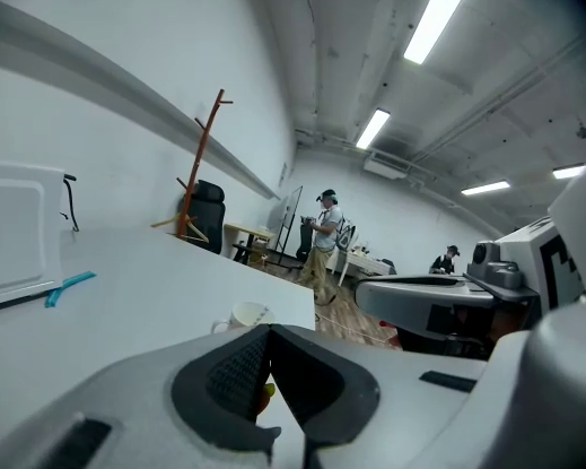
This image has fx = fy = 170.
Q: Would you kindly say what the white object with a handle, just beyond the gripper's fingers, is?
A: A mug
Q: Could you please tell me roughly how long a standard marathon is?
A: A standard marathon is about 42.2 kilometres, or 26.2 miles, long.
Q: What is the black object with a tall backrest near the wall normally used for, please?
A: Sitting on
Q: Tell me the distance from the camera to the mug seen at <242, 318>. [metres] Format: JSON
A: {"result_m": 0.25}
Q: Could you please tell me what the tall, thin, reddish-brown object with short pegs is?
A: A wooden coat stand
